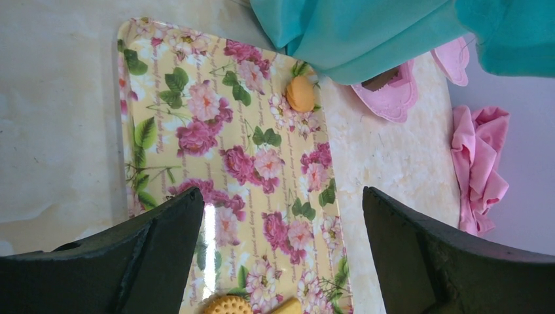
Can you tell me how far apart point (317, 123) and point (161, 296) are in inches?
10.34

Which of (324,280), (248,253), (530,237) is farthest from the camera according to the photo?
(530,237)

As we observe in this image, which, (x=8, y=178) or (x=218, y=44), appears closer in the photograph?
(x=8, y=178)

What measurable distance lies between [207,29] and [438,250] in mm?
263

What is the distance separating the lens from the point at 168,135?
0.721ft

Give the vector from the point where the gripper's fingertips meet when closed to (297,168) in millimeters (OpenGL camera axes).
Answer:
(16, 7, -155)

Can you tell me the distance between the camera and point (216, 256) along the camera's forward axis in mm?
227

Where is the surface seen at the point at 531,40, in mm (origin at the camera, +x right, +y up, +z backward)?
(111, 52, -124)

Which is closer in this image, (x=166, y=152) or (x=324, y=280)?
(x=166, y=152)

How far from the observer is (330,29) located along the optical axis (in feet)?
0.776

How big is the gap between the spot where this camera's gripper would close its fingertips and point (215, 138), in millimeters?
117

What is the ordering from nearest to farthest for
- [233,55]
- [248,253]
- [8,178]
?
[8,178] → [248,253] → [233,55]

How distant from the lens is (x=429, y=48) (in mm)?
204

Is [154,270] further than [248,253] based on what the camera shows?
No

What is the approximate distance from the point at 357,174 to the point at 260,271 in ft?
0.644

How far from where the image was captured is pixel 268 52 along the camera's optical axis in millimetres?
288

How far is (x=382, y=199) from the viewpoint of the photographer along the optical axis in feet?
0.397

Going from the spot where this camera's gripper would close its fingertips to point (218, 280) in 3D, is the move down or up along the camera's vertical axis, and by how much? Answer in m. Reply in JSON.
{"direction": "down", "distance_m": 0.079}

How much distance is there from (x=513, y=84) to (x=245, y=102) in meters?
0.714

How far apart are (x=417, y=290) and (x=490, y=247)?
0.027 m

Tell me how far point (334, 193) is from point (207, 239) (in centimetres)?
15.4

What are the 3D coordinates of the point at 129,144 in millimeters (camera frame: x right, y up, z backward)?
(-103, 8, -189)

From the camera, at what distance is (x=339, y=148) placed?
0.367 metres

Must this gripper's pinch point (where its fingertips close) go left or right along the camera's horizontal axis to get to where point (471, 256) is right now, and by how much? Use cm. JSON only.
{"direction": "right", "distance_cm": 4.3}

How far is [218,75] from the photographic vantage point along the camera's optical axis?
259 millimetres

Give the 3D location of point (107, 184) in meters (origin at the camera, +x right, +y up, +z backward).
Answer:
(-0.119, -0.018, -0.190)

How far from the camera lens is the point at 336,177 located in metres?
0.351
